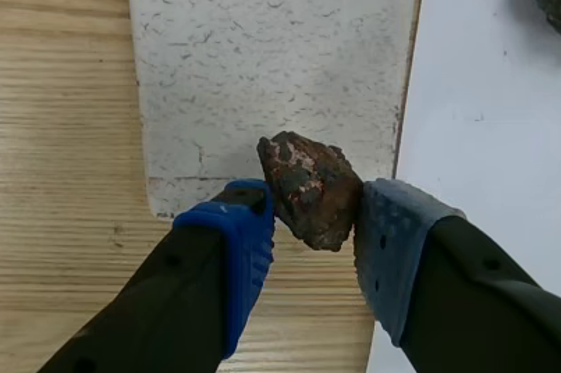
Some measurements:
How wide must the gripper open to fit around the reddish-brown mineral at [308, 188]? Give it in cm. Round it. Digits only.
2

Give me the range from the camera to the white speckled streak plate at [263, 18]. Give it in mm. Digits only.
117

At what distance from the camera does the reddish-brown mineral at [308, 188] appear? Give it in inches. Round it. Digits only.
5

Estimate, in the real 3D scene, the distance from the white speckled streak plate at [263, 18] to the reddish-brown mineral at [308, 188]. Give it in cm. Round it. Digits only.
4

